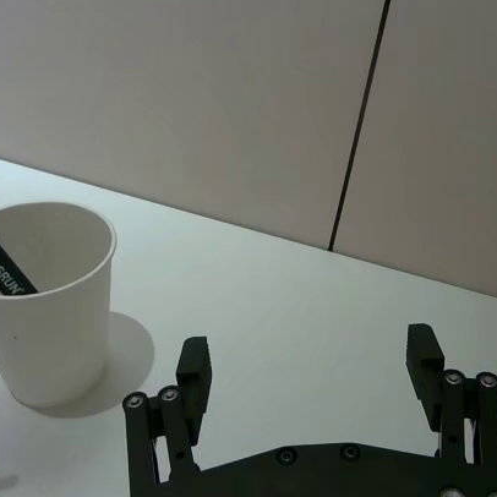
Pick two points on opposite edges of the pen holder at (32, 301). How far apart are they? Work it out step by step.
Actual size ≈ 13.2 cm
Edge pixels: (4, 209), (101, 379)
Size in the image = √((101 - 4)² + (379 - 209)²) = 196 px
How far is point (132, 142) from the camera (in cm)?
48.8
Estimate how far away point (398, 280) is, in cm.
47.3
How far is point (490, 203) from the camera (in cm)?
42.3
